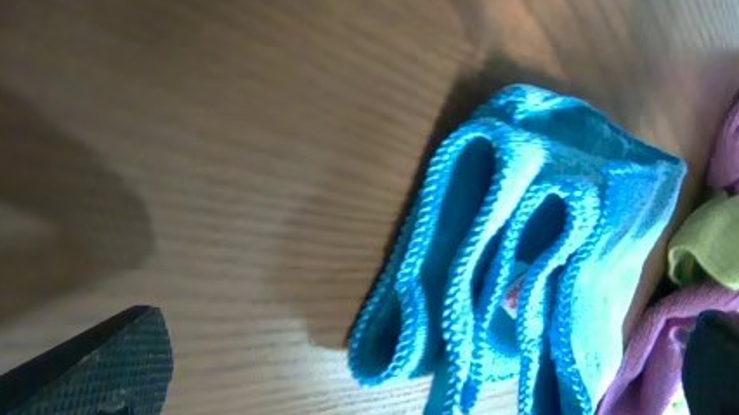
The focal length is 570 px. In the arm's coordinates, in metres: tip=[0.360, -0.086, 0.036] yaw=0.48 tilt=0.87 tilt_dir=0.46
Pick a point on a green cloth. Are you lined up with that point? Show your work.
Green cloth: pixel (736, 238)
Where the gripper would land if it went straight down: (249, 225)
Gap right in the picture ~ 0.375 m
Gap up in the picture ~ -0.192 m
Picture right, in the arm's axes = (cos(yaw), sin(yaw)) = (cos(0.48), sin(0.48)) = (0.887, 0.462)
Picture up, in the arm's axes = (-sin(yaw), cos(yaw)) = (-0.462, 0.887)
Move = gap right * picture right + gap up * picture up = 0.375 * (0.887, 0.462) + (-0.192) * (-0.462, 0.887) = (0.421, 0.003) m
Target = tip + move = (0.360, -0.086) + (0.421, 0.003) = (0.781, -0.083) m
Distance to move = sqrt(0.421**2 + 0.003**2) = 0.421 m
Lined up (within 0.02 m)? 0.421 >= 0.02, so no
